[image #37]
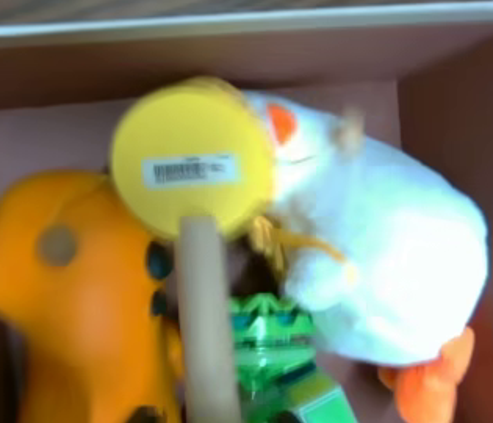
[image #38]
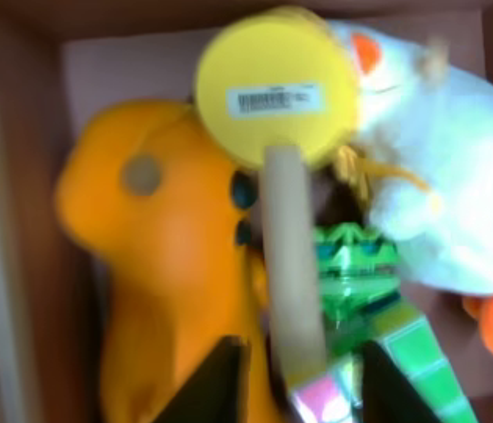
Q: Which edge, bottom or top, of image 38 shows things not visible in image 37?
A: Bottom.
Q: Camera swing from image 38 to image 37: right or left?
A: Right.
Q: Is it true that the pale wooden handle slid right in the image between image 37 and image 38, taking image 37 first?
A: Yes.
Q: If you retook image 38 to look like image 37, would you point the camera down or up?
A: Up.
